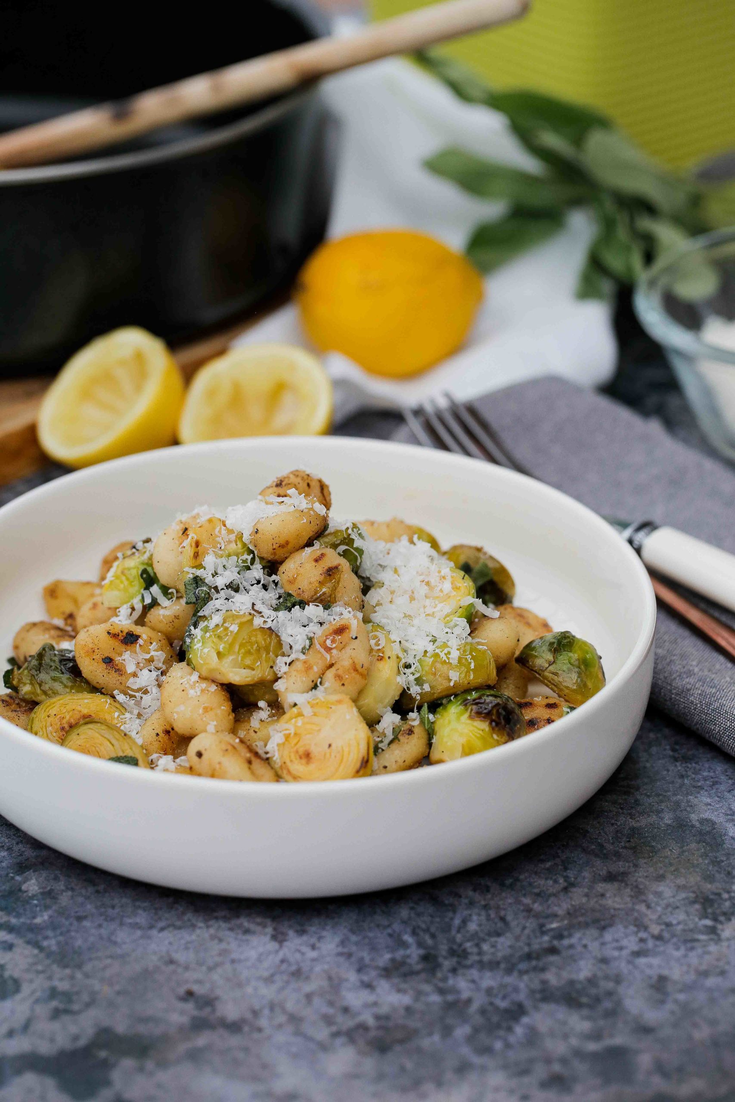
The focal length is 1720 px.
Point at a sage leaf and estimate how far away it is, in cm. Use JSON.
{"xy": [503, 181], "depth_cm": 84.5}
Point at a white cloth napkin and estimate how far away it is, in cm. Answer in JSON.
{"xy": [443, 212], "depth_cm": 88.8}
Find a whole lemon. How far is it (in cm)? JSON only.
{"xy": [388, 300], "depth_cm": 76.0}
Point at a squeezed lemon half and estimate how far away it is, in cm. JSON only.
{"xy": [258, 394], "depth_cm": 73.5}
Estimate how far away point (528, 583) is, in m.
0.616
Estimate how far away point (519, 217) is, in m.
0.859
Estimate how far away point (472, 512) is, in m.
0.627
